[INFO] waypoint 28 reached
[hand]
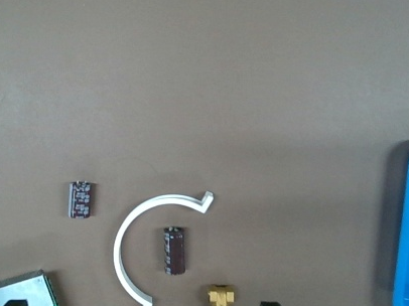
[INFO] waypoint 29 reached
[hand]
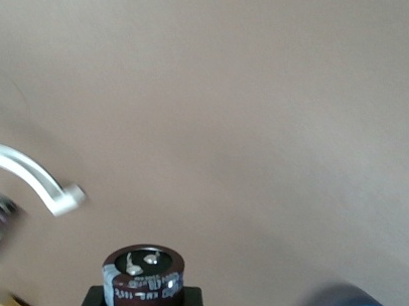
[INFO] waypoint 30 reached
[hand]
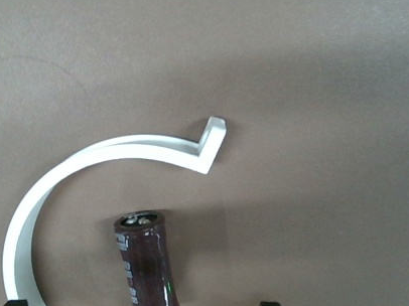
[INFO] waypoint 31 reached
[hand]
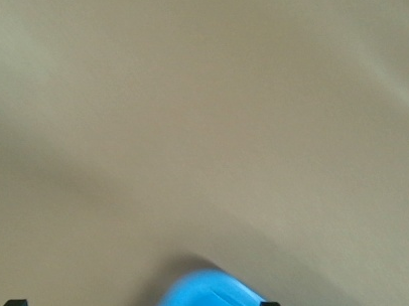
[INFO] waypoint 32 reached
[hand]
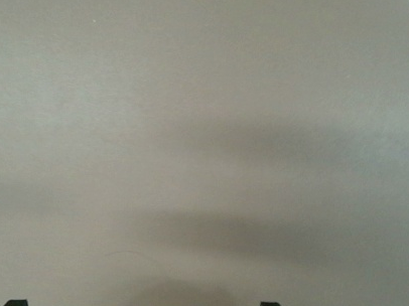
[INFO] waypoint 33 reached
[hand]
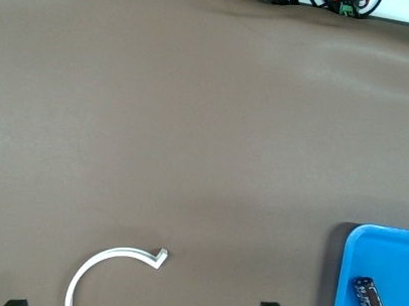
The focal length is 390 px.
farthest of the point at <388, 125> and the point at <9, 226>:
the point at <388, 125>
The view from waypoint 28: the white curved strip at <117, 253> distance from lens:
0.520 m
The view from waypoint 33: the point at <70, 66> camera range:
0.564 m
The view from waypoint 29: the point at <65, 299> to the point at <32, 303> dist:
0.034 m
